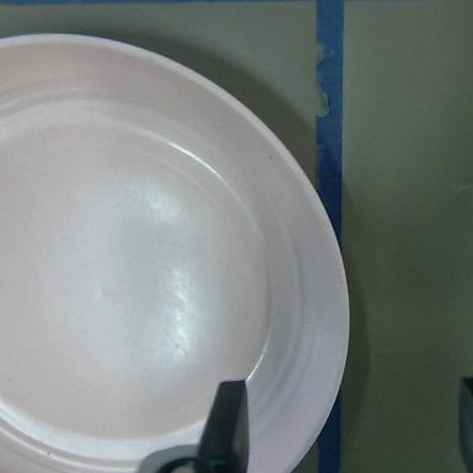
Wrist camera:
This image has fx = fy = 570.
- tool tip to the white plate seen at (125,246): 11.9 centimetres
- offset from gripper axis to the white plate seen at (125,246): left: 8.7 centimetres, then up: 3.2 centimetres
